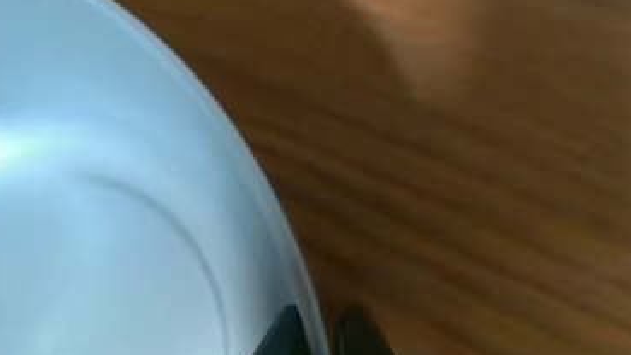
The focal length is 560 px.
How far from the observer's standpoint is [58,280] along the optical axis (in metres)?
0.142

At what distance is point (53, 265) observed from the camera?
14.2cm

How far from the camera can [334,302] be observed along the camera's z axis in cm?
13.9

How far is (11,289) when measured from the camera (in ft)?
0.470

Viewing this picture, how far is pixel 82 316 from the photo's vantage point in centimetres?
14.1

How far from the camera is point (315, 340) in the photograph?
0.083 meters
